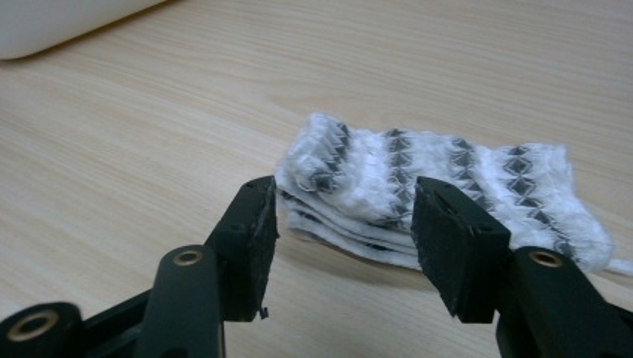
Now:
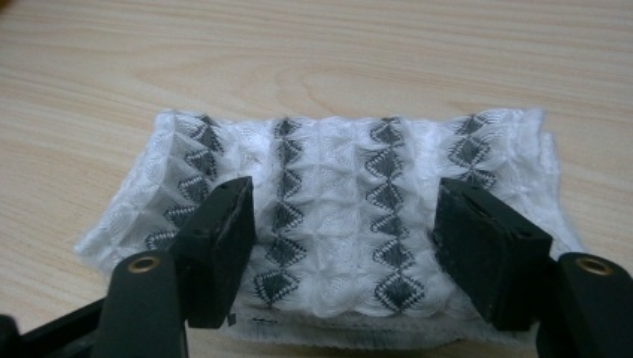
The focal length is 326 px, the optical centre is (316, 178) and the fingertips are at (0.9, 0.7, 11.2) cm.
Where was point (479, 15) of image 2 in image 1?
[535, 94]
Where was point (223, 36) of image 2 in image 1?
[337, 81]
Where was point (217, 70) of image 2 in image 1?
[335, 105]
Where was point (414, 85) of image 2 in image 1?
[487, 138]
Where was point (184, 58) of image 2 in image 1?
[309, 93]
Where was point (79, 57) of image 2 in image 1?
[227, 80]
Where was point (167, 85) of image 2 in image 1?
[297, 110]
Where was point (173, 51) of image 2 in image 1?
[300, 86]
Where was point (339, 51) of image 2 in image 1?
[429, 105]
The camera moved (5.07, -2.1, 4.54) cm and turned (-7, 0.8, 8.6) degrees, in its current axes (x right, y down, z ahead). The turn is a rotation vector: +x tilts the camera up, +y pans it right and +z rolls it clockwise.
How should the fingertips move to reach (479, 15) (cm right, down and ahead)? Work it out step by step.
Match in image 1: (535, 94)
Lens distortion: small
Corrected for the turn = (535, 94) rotated by (7, -0.8, -8.6) degrees = (520, 18)
Shift in x = 520 - 479 = 41 px
Pixels from centre = 520 - 316 = 204 px
Depth = (focal length × move right - pixels from centre × move ahead) / shift = (326 × 5.07 - 204 × 4.54) / 41 = (1652.82 - 926.16) / 41 = 726.66 / 41 = 17.7 cm
Right of the camera ≈ 9.0 cm
Down from the camera ≈ -9.0 cm
Offset = (right, down, depth) - fingertips = (9.0, -9.0, 17.7) - (0.9, 0.7, 11.2) = (8.1, -9.7, 6.5) cm
Would closing now pinch that exact spot? no
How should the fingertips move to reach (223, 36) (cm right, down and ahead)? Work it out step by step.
Match in image 1: (337, 81)
Lens distortion: small
Corrected for the turn = (337, 81) rotated by (7, -0.8, -8.6) degrees = (315, 34)
Shift in x = 315 - 223 = 92 px
Pixels from centre = 315 - 316 = -1 px
Depth = (focal length × move right - pixels from centre × move ahead) / shift = (326 × 5.07 - (-1) × 4.54) / 92 = (1652.82 - (-4.54)) / 92 = 1657.36 / 92 = 18.0 cm
Right of the camera = (x - centre x) × depth / focal length = (223 - 316) × 18.0 / 326 = -5.1 cm
Down from the camera = (y - centre y) × depth / focal length = (36 - 178) × 18.0 / 326 = -7.8 cm
Offset = (right, down, depth) - fingertips = (-5.1, -7.8, 18.0) - (0.9, 0.7, 11.2) = (-6.0, -8.5, 6.8) cm
Would closing now pinch that exact spot? no
